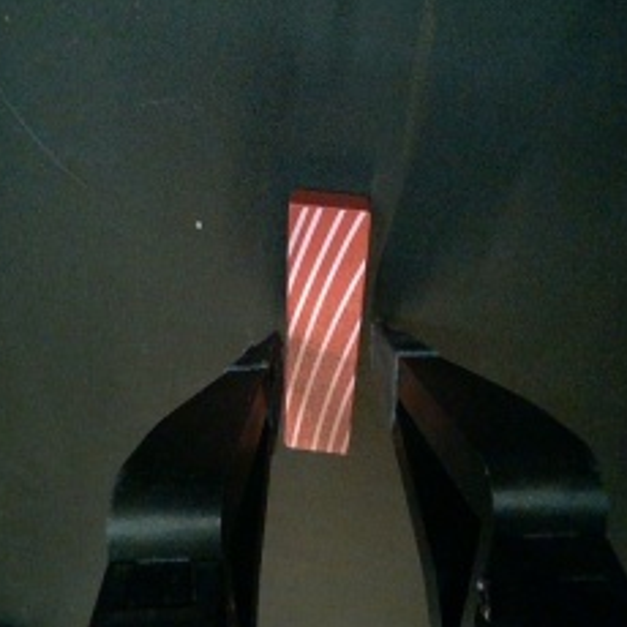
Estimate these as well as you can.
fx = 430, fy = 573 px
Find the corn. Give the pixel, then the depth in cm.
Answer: I can't spot any corn.
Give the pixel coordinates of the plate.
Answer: This photo doesn't show any plate.
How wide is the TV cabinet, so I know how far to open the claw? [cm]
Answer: The camera can't see the TV cabinet from here.
